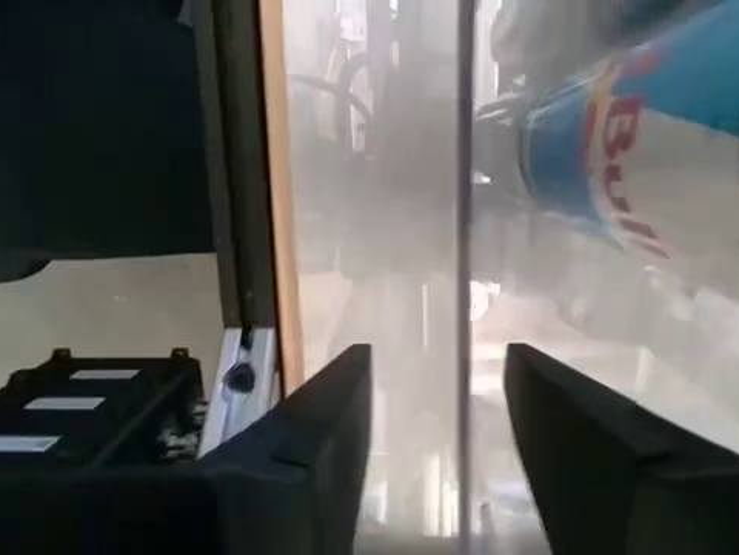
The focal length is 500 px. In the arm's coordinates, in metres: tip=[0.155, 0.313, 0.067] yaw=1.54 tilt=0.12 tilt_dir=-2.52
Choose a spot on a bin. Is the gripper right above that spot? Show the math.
Bin: pixel (465, 232)
Where the gripper would land: (443, 262)
Error right in the image ≈ 0.009 m
Error up in the image ≈ 0.012 m
Image right, in the arm's axes = (cos(yaw), sin(yaw)) = (cos(1.54), sin(1.54)) = (0.031, 1.000)
Image up, in the arm's axes = (-sin(yaw), cos(yaw)) = (-1.000, 0.031)
Move = error right * image right + error up * image up = 0.009 * (0.031, 1.000) + 0.012 * (-1.000, 0.031) = (-0.012, 0.009) m
Target = tip + move = (0.155, 0.313) + (-0.012, 0.009) = (0.143, 0.322) m
Distance to move = sqrt((-0.012)^2 + 0.009^2) = 0.015 m
Lined up (within 0.02 m)? 0.015 < 0.02, so yes
